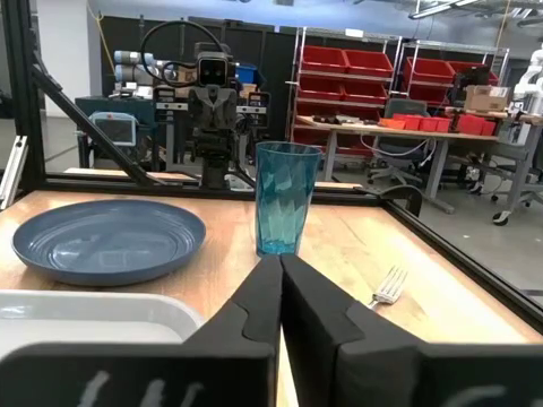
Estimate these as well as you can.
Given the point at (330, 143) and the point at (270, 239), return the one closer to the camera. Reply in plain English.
The point at (270, 239) is the nearer one.

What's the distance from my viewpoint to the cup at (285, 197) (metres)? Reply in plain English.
It's about 0.48 meters away.

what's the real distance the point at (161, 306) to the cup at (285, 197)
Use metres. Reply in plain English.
My estimate is 0.21 meters.

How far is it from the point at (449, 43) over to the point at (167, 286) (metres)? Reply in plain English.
Best guess: 4.90 meters.

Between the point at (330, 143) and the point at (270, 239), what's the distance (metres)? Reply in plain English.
2.90 meters or so.

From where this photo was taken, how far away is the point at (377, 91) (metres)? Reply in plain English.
3.78 meters.

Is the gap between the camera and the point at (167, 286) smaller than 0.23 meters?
No.

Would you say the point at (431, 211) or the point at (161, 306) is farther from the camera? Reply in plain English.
Probably the point at (431, 211).

